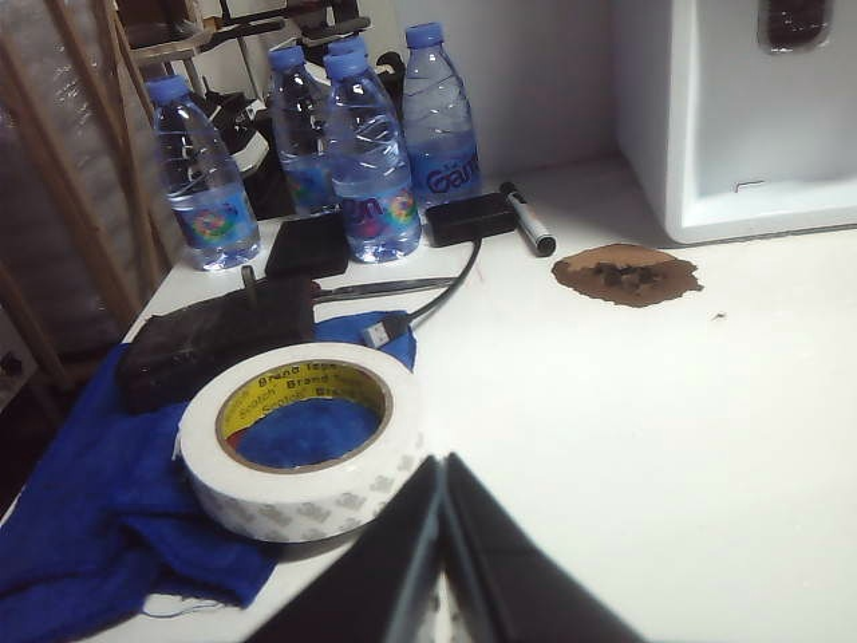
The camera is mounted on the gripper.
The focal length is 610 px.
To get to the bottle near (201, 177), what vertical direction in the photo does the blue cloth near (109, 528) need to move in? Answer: up
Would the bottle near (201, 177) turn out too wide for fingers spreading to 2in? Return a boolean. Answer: True
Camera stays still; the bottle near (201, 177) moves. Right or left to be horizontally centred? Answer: right
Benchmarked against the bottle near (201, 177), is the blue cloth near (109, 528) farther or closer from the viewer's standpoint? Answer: closer
